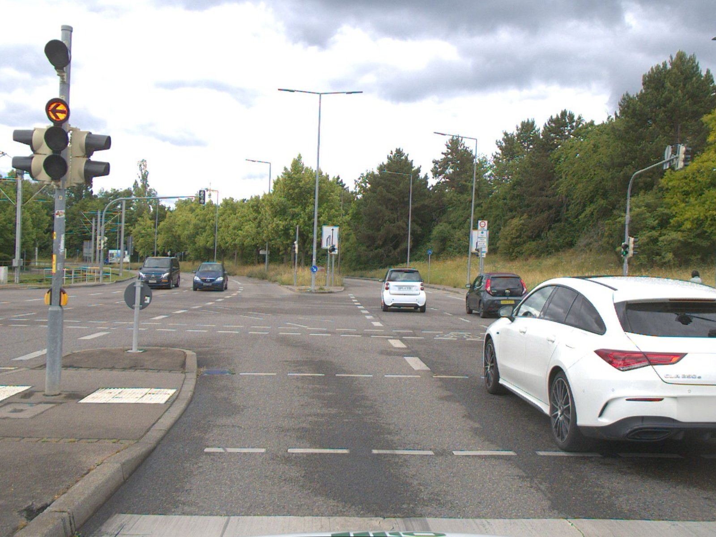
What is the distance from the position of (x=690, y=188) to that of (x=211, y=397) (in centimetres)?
4795

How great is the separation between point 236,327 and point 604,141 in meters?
48.1

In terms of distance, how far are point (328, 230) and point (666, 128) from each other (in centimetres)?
2957

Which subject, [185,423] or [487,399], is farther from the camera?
[487,399]

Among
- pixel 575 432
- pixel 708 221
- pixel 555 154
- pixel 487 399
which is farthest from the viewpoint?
pixel 555 154

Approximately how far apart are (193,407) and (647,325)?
4.67 meters

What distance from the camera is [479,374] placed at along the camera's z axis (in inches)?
411

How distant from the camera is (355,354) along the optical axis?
12495mm

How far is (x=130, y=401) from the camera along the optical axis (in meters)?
7.71

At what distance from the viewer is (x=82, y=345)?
12906mm

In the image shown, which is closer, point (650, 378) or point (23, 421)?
point (650, 378)

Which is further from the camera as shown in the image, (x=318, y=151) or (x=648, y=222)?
(x=648, y=222)

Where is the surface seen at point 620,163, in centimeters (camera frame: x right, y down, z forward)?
(2003, -764, 5523)

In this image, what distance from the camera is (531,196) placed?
7172cm

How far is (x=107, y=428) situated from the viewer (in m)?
6.52

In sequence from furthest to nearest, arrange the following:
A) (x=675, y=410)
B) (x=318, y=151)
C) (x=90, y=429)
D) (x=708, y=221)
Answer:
(x=708, y=221)
(x=318, y=151)
(x=90, y=429)
(x=675, y=410)

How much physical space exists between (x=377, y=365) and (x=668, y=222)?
45176 millimetres

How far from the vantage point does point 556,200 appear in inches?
2720

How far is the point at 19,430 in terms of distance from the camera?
6.33 m

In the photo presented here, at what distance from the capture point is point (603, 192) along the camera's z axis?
6871cm

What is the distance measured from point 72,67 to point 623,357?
633cm

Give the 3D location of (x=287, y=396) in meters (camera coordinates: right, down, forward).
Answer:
(-0.83, 1.42, 8.41)

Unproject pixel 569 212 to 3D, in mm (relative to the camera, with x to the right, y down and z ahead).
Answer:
(19893, -5007, 68117)
